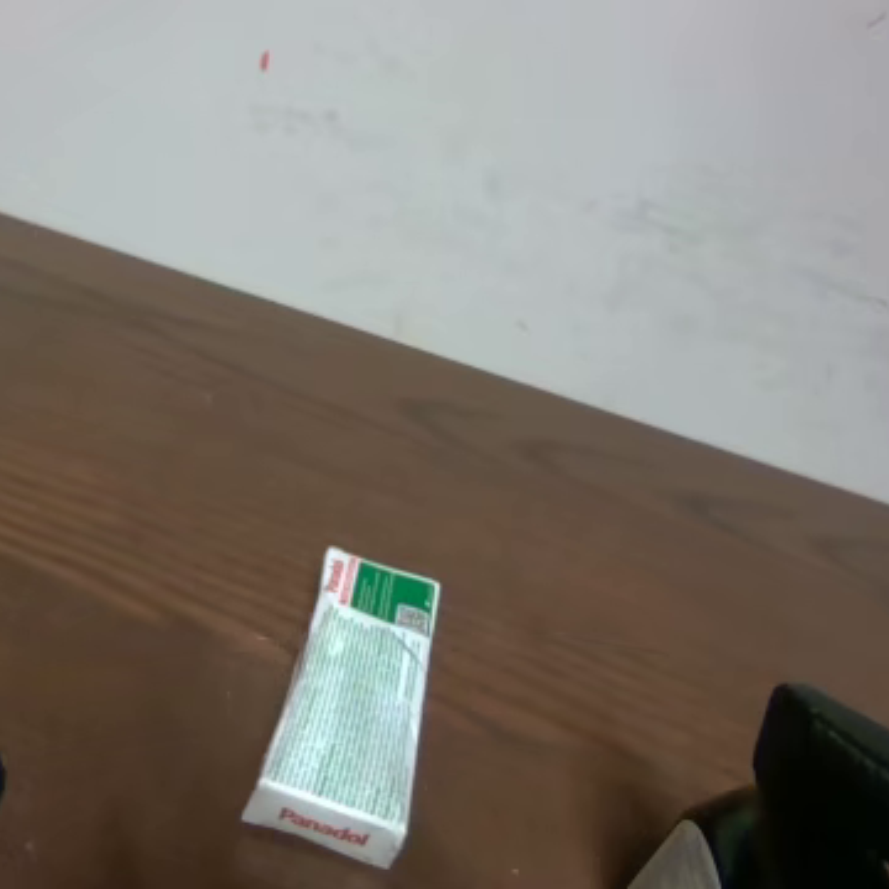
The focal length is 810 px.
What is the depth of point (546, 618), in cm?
39.1
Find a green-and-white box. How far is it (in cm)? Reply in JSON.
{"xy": [334, 791], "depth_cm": 25.1}
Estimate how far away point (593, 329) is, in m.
0.583
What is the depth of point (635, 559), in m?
0.456
